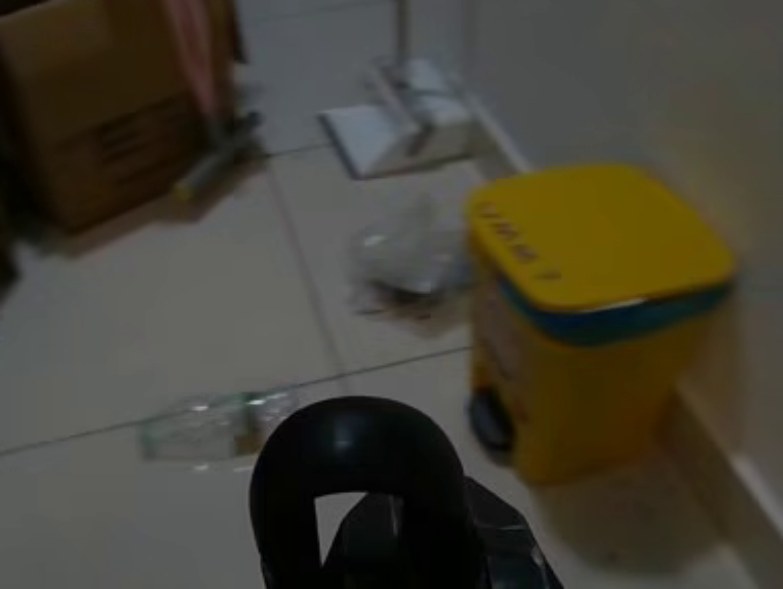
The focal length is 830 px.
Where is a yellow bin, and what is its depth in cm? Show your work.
Location: (599, 378)
Endpoints: (599, 167), (602, 464)
Size in the image = √((602 − 599)² + (464 − 167)²) = 297 px
Physical size ≈ 31.5 cm
Depth = focal length × physical size / size in the image = 830 × 31.5 / 297 = 88.0 cm
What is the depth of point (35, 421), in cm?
98.4
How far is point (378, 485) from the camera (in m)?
0.08
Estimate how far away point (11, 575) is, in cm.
86.2
